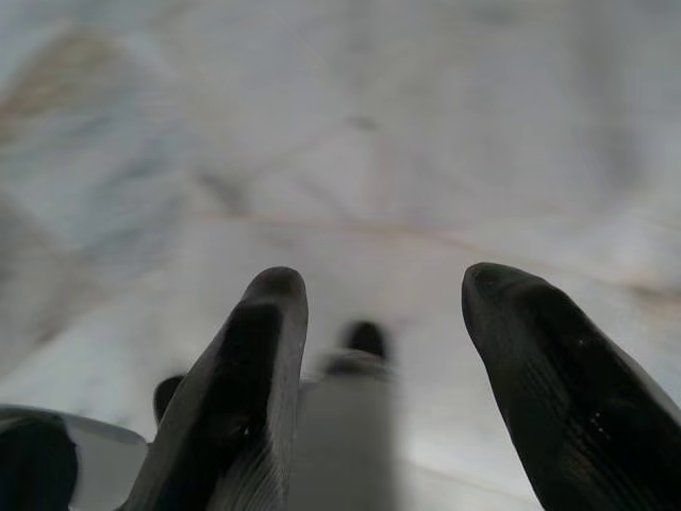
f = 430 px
Please compute the straight-line distance between point (48, 171) and point (92, 177). Answer in millimeters. I get 94 millimeters.
Length of the straight line joining point (51, 199) and point (587, 43) in millimeters? My estimate is 1044 millimeters.
Report the depth value at point (51, 199). Answer in millimeters. 840 millimeters.
